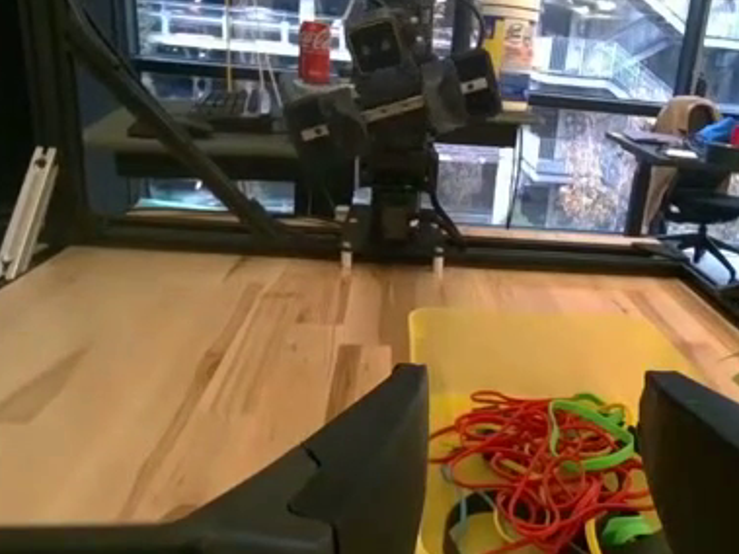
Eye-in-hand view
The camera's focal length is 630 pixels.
point (172, 484) or point (197, 320) farther away - Point (197, 320)
point (638, 139) camera range - 2.86 m
point (176, 71) camera depth - 3.61 m
distance from point (638, 139) to point (176, 71) - 2.45 m
estimated 3D distance, point (708, 223) to point (266, 498) - 3.73 m
range to point (708, 223) - 3.26 m
